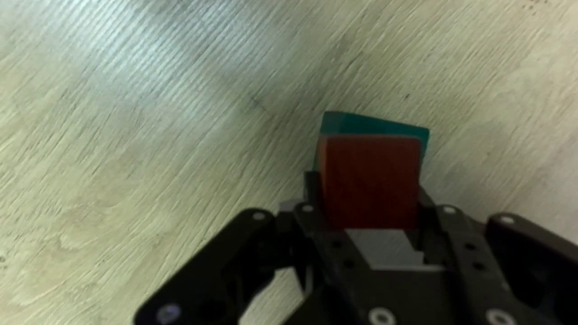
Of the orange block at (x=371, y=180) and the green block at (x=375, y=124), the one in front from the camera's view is the orange block.
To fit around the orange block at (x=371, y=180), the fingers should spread 4.1 cm.
